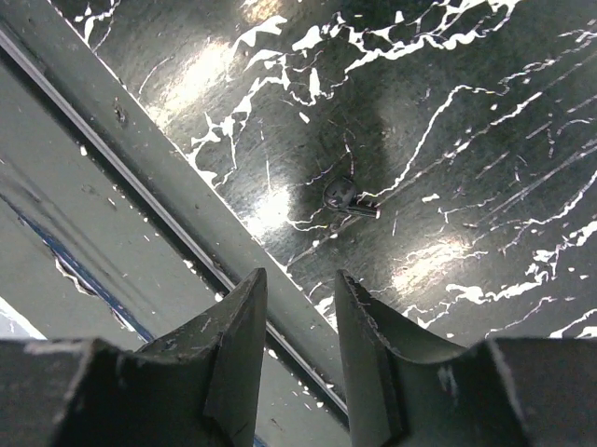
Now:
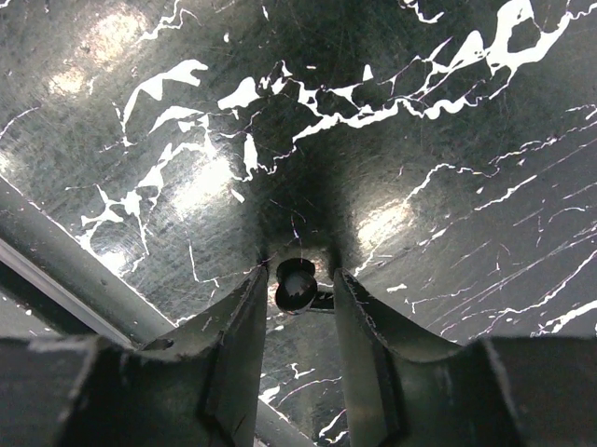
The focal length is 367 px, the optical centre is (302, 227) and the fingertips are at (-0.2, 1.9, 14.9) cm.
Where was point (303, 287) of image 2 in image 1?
[353, 196]
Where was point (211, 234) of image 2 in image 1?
[283, 150]
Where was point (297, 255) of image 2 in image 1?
[348, 167]
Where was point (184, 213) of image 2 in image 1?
[264, 133]
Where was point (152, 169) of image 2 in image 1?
[244, 98]
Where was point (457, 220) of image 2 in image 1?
[477, 134]
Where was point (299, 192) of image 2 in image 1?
[350, 113]
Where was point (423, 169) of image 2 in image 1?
[446, 91]
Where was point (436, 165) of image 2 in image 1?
[455, 86]
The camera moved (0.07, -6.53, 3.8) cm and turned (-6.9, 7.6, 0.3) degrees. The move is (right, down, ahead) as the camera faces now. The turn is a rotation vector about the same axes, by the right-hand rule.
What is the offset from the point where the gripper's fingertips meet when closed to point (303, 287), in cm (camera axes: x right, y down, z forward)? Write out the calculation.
In image 1: (353, 196)
Lens distortion: small
With the camera's turn undone = (353, 196) rotated by (6.9, -7.6, -0.3) degrees = (304, 151)
Parallax in y = 151 - 287 = -136 px
Pixels from centre = 151 - 227 = -76 px
Depth = (focal length · move down - pixels from centre · move ahead) / parallax = (367 · (-6.53) - (-76) · 3.8) / (-136) = (-2396.51 - (-288.8)) / (-136) = -2107.71 / (-136) = 15.5 cm
Right of the camera = (x - centre x) · depth / focal length = (303 - 302) · 15.5 / 367 = 0.0 cm
Down from the camera = (y - centre y) · depth / focal length = (287 - 227) · 15.5 / 367 = 2.5 cm
Offset = (right, down, depth) - fingertips = (0.0, 2.5, 15.5) - (-0.2, 1.9, 14.9) = (0.2, 0.6, 0.6) cm
Between the fingers? yes
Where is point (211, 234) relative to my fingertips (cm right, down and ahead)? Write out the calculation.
In image 1: (283, 150)
Lens distortion: small
With the camera's turn undone = (283, 150) rotated by (6.9, -7.6, -0.3) degrees = (231, 101)
Parallax in y = 101 - 234 = -133 px
Pixels from centre = 101 - 227 = -126 px
Depth = (focal length · move down - pixels from centre · move ahead) / parallax = (367 · (-6.53) - (-126) · 3.8) / (-133) = (-2396.51 - (-478.8)) / (-133) = -1917.71 / (-133) = 14.4 cm
Right of the camera = (x - centre x) · depth / focal length = (211 - 302) · 14.4 / 367 = -3.6 cm
Down from the camera = (y - centre y) · depth / focal length = (234 - 227) · 14.4 / 367 = 0.3 cm
Offset = (right, down, depth) - fingertips = (-3.6, 0.3, 14.4) - (-0.2, 1.9, 14.9) = (-3.4, -1.6, -0.5) cm
Between the fingers? maybe
